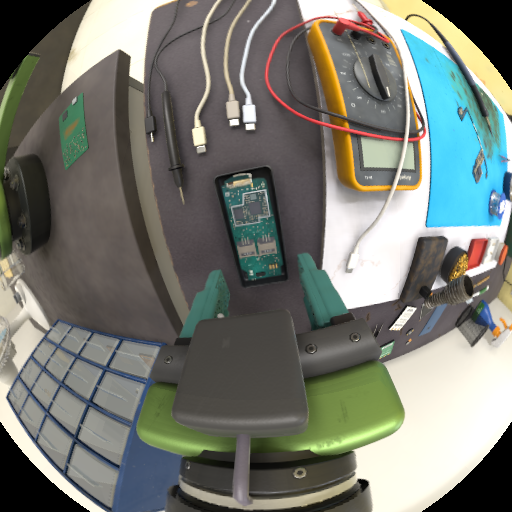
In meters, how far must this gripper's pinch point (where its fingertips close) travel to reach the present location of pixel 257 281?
0.030

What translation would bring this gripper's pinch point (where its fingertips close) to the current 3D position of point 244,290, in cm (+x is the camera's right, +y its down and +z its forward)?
(-1.8, 2.1, 4.2)

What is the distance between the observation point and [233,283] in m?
0.195

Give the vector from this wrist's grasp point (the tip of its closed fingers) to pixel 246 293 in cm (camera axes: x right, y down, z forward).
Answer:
(-1.5, 2.5, 4.4)

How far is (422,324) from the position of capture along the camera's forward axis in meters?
0.251

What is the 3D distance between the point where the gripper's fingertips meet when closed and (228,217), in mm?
58

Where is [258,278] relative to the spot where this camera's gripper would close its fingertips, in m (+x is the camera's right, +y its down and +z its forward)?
(-0.002, 0.006, 0.029)

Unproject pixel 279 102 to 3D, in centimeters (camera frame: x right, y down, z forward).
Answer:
(1.9, -12.3, 11.0)

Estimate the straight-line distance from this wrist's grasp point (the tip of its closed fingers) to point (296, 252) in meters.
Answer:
0.046

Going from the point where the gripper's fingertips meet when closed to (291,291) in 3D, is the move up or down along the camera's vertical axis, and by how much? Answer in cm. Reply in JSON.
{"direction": "down", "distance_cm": 2.3}

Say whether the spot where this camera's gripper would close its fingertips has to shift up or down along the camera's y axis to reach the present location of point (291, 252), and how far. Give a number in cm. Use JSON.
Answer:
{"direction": "up", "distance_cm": 2.0}

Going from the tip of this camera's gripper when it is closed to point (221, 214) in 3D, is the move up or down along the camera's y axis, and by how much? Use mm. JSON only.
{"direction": "up", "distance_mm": 51}

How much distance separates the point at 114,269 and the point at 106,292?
59 millimetres

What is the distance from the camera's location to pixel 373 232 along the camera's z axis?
159 millimetres

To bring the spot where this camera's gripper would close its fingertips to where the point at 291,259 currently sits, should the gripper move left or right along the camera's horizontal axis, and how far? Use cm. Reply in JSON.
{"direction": "right", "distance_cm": 3.1}

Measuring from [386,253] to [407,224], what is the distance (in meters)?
0.042

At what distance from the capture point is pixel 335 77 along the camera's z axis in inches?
2.96

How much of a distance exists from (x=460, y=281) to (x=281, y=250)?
0.670 feet

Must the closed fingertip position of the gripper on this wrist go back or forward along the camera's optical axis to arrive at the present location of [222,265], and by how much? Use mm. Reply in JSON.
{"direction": "forward", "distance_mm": 28}

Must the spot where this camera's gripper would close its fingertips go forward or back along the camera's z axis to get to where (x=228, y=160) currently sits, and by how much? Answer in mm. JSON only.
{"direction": "back", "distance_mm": 18}
